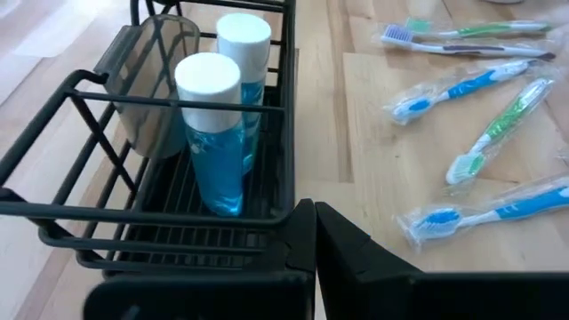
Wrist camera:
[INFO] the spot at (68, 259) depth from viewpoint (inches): 7.3
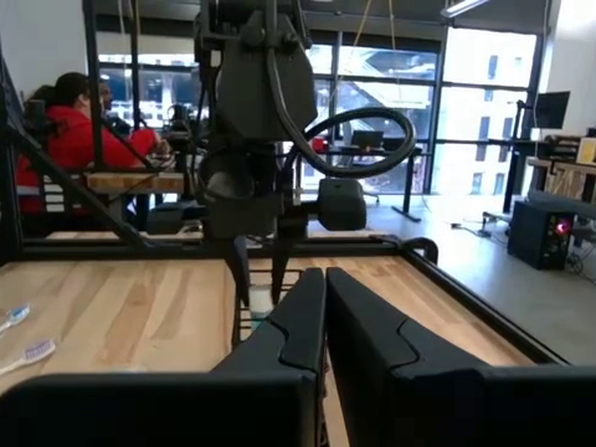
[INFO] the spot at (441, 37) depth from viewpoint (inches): 179.1
